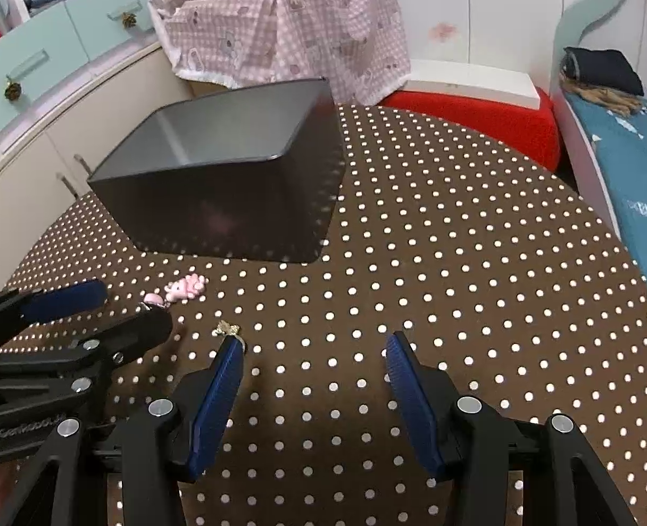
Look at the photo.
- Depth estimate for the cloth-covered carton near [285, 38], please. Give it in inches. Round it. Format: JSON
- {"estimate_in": 25}
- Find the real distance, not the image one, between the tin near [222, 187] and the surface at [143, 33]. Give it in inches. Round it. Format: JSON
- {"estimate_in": 44}
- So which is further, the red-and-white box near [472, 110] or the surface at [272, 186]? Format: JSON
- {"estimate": "red-and-white box near [472, 110]"}
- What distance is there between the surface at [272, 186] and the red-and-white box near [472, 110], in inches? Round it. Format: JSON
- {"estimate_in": 45}
